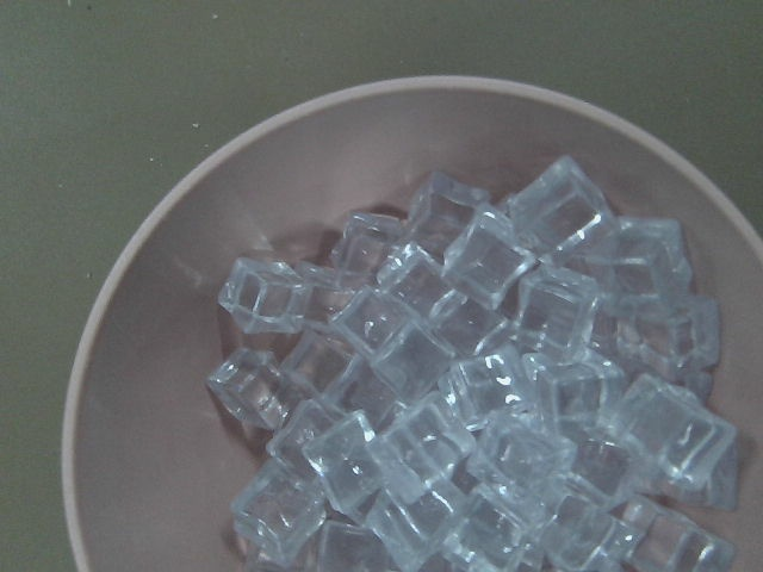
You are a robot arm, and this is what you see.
(1) Does the width of the ice near 485,259 exceed 1.1 cm? Return a boolean.
Solution: True
